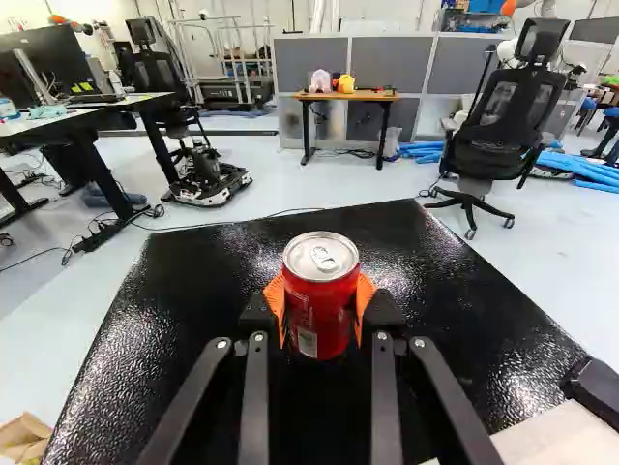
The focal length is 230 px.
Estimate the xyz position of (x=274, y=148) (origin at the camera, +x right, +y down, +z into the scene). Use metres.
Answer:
(-0.608, -1.288, 3.156)

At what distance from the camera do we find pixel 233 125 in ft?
13.28

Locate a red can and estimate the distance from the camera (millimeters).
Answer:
[320, 300], 158 millimeters

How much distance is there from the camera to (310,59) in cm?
242.1

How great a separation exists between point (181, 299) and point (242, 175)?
6.870 ft

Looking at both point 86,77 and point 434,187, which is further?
point 434,187

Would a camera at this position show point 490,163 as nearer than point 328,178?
Yes

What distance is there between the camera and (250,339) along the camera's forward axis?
0.406 ft

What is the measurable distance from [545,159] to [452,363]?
333.1 cm

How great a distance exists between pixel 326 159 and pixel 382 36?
1.29m

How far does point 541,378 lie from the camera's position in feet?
0.64

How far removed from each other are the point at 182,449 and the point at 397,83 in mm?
3166

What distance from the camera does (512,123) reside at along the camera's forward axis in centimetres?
129.5

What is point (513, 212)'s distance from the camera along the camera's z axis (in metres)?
1.89

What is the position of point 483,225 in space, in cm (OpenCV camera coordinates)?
(125.1, -13.4, 174.7)

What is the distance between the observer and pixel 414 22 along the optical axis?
527.1 centimetres

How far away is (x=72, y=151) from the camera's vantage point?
2217 mm

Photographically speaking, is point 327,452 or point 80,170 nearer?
point 327,452
